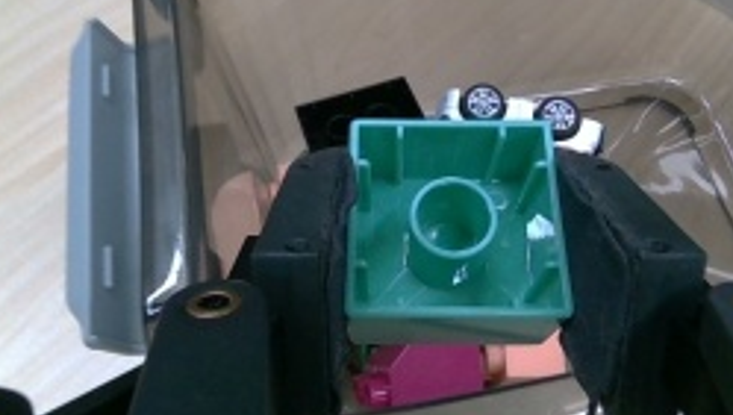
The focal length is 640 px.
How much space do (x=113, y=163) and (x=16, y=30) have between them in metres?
0.207

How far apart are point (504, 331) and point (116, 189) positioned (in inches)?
4.19

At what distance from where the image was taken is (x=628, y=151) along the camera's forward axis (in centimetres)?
27.7

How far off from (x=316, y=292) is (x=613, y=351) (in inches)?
1.43

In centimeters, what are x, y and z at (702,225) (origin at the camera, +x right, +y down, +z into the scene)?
(14.1, 0.7, 26.3)

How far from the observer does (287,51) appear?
0.240m

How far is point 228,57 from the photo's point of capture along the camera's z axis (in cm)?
20.2

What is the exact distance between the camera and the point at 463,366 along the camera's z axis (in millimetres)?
192

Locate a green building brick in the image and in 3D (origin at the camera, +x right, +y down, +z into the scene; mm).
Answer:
(451,228), at (14, 3, 104)

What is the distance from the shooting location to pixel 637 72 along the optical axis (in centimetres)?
29.6

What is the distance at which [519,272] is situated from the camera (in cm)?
9.7

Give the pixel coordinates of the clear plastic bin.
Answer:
(198, 7)

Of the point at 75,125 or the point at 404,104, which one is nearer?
the point at 75,125

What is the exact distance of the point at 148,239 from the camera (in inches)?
5.11

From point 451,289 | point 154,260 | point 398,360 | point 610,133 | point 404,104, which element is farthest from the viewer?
point 610,133

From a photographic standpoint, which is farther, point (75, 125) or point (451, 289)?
point (75, 125)

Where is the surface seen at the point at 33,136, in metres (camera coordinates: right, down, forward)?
(-0.149, -0.032, 0.292)

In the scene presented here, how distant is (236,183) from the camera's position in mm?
179

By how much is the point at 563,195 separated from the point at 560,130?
0.145 m
